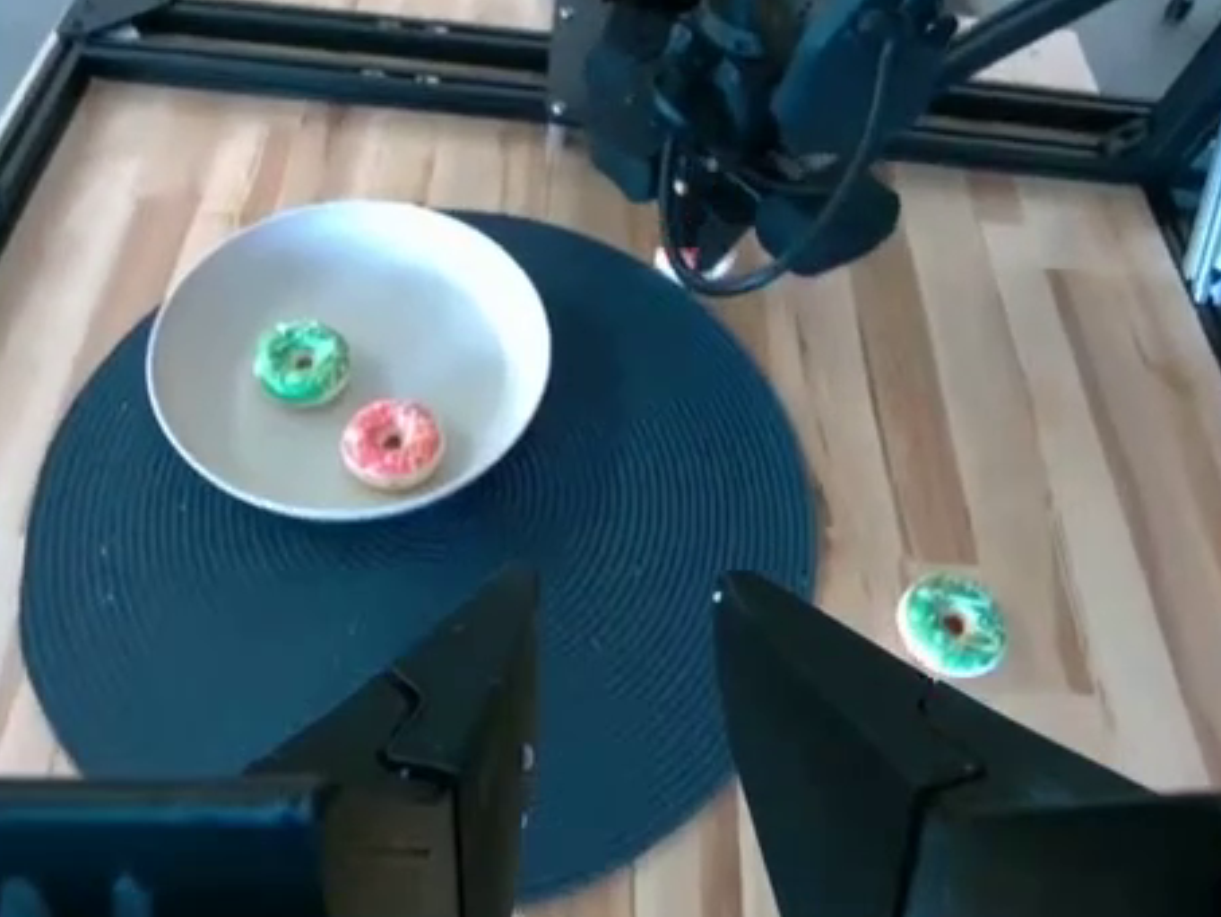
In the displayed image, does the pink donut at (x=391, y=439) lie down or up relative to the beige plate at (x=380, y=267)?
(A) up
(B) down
B
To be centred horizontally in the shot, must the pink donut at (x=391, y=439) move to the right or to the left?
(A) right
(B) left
A
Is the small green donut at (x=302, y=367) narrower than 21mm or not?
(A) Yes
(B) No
B
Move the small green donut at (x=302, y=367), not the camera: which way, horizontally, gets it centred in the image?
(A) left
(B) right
B
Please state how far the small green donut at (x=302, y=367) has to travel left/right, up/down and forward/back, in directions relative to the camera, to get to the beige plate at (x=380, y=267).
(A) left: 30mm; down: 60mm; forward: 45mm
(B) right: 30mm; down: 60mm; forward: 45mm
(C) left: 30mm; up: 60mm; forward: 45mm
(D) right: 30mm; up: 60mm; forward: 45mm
D
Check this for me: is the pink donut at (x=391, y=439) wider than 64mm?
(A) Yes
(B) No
B
